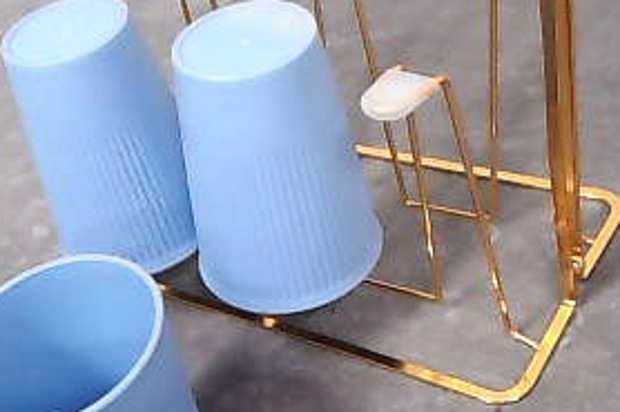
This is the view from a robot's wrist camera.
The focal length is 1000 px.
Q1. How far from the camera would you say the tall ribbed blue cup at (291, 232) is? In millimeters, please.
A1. Depth: 398 mm.

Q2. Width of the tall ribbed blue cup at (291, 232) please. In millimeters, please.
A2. About 65 mm.

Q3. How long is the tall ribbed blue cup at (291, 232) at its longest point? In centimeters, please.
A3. About 12.4 cm.

